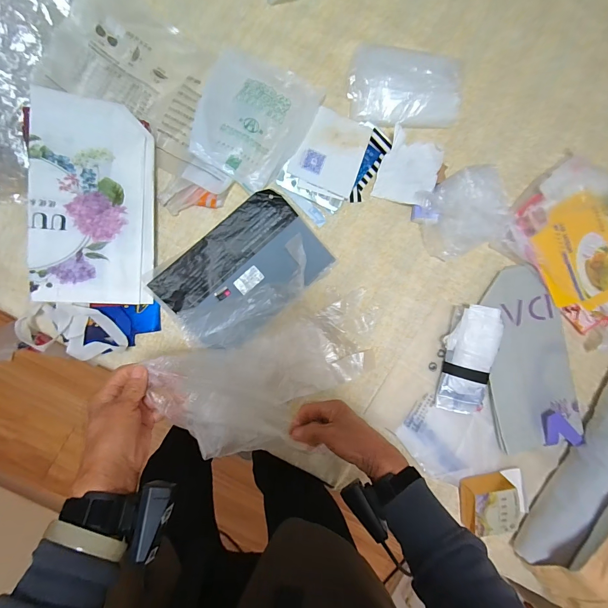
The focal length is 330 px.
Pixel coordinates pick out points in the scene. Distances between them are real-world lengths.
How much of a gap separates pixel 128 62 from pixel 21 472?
3.789 ft

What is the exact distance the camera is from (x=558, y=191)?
610 millimetres

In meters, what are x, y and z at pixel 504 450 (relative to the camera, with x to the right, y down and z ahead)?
(0.378, 0.277, 0.624)

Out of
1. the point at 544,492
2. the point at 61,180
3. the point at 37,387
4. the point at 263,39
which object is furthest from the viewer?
the point at 37,387

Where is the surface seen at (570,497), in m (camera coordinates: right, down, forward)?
(0.482, 0.350, 0.599)

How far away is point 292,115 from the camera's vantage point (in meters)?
0.55

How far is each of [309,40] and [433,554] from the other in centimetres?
76.7

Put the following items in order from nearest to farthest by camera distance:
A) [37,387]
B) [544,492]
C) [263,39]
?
[263,39], [544,492], [37,387]

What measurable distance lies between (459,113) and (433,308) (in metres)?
0.36

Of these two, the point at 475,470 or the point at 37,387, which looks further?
the point at 37,387

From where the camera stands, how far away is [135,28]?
524 mm

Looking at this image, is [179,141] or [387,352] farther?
[387,352]

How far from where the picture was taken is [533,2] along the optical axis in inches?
23.02

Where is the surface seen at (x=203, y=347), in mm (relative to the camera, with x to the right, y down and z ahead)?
(-171, 75, 565)

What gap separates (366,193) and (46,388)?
1.06m

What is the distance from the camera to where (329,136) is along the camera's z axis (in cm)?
58.0

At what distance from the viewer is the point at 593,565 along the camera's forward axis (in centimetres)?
51.8

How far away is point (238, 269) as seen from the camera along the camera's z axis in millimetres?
587

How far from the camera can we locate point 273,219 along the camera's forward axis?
0.58 meters

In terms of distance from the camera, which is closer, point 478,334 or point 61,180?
point 61,180

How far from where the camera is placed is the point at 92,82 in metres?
0.53

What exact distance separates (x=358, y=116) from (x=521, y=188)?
1.099ft

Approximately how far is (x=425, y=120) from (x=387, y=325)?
37.7 cm
